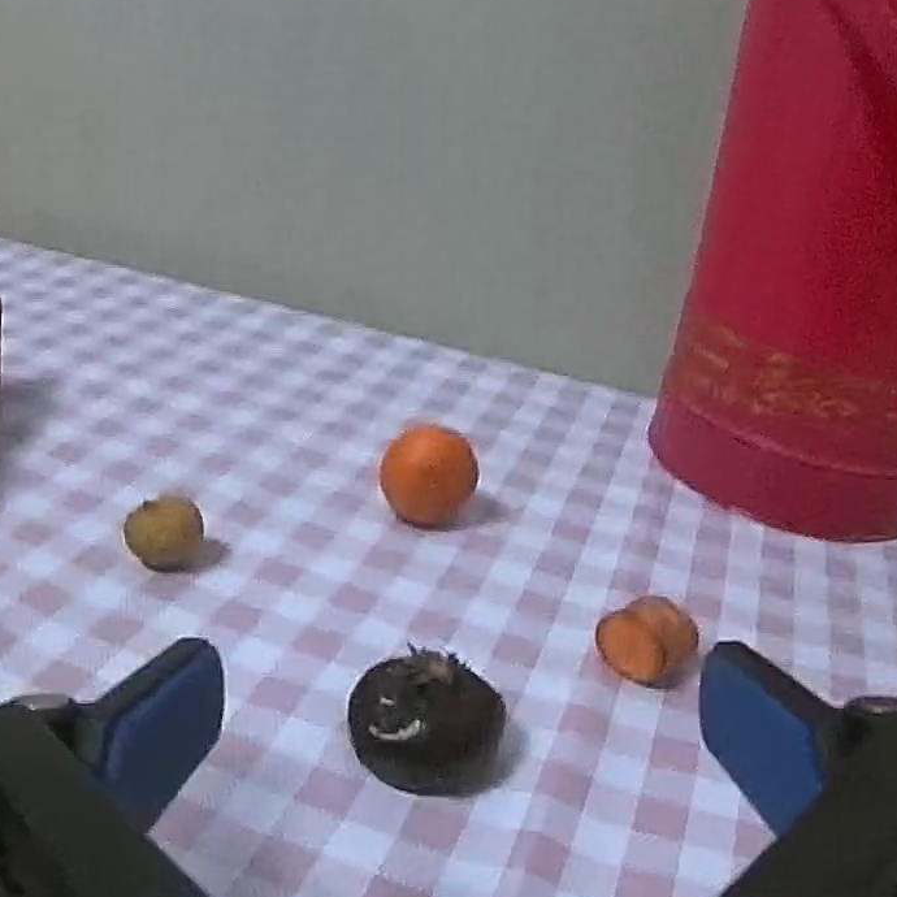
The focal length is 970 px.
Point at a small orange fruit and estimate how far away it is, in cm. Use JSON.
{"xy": [428, 467], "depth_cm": 36.6}
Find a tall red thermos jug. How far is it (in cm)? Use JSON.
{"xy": [869, 286], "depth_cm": 38.0}
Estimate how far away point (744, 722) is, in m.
0.12
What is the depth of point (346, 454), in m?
0.43
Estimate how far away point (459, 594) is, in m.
0.34
